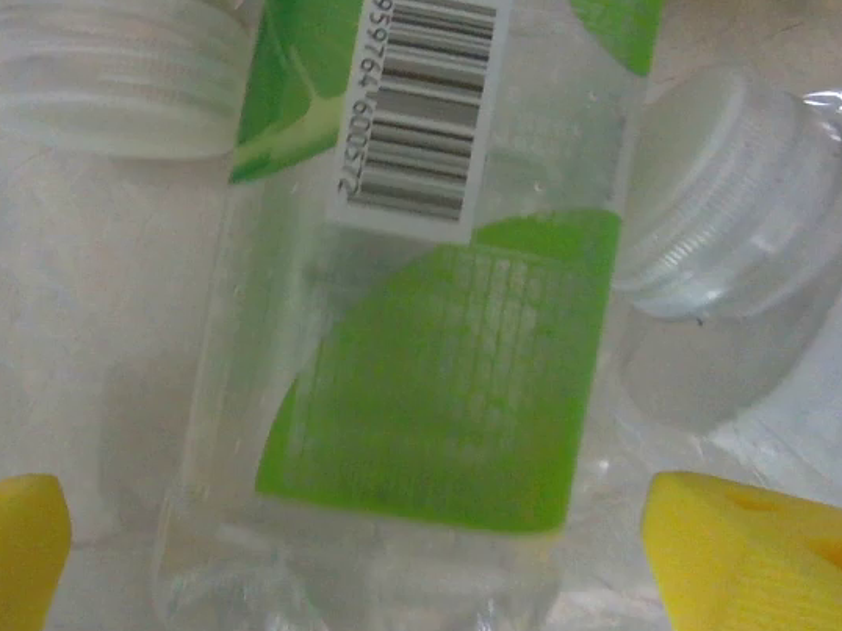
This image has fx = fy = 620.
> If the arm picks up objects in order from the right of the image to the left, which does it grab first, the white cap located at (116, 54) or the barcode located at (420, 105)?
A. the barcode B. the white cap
A.
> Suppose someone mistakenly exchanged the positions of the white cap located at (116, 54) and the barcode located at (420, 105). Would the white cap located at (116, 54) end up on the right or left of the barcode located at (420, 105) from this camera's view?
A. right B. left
A.
